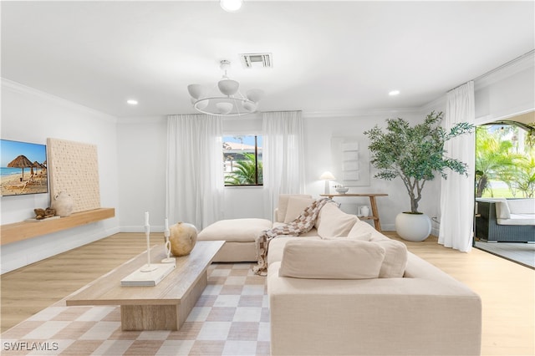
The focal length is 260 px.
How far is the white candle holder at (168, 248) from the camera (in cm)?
234.0
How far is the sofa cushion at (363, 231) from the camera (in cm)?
220.2
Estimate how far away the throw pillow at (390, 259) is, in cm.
152.6
